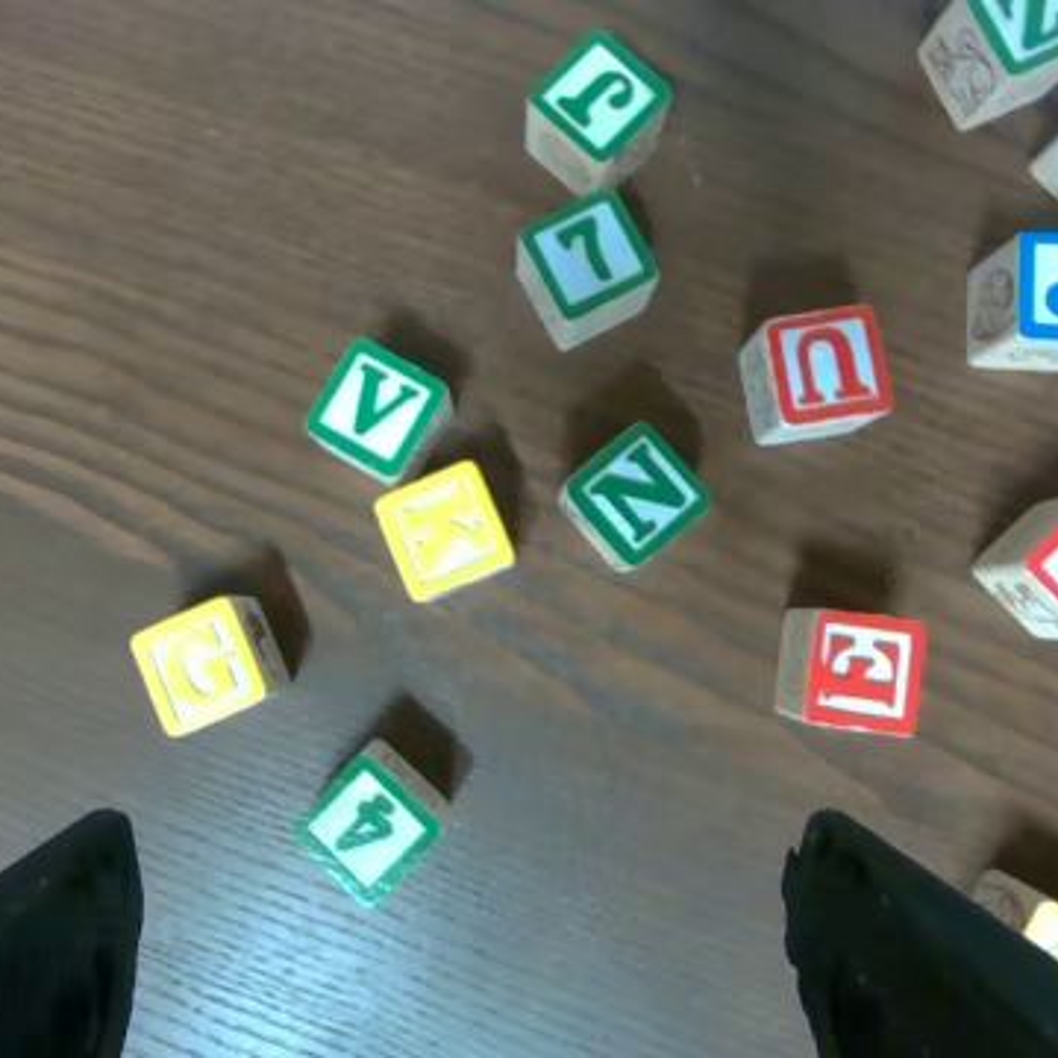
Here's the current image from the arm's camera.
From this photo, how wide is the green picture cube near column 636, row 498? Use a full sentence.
Measured across, the green picture cube near column 636, row 498 comes to 1.3 inches.
